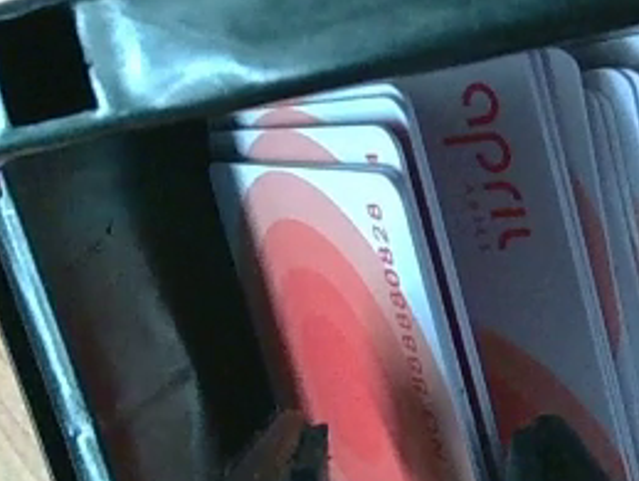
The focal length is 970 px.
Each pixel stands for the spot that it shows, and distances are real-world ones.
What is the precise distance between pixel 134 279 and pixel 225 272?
0.042ft

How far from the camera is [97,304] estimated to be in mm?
116

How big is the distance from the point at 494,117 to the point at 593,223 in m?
0.016

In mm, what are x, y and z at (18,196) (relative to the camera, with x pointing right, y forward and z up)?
(-32, 108, 5)

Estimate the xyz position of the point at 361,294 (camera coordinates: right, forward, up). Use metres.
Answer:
(0.005, 0.109, -0.006)

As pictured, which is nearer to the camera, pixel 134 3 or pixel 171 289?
pixel 134 3

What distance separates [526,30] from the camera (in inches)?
1.93

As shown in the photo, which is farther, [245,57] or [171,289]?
[171,289]

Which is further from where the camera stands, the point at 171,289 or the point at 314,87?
the point at 171,289

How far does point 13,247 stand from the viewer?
11.0 centimetres

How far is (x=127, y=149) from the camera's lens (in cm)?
11.7

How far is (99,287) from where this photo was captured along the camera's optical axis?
11.6cm

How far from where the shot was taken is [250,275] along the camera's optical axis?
12.6cm

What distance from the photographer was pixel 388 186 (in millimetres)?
97

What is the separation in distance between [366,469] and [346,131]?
44mm

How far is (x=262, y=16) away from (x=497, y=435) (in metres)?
0.065

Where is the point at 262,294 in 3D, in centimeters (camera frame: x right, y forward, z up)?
(-0.7, 12.5, -0.7)

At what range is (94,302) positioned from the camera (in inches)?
4.54

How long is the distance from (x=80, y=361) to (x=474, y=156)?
50 mm

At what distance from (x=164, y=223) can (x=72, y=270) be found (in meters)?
0.013

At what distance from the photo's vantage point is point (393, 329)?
4.20 inches
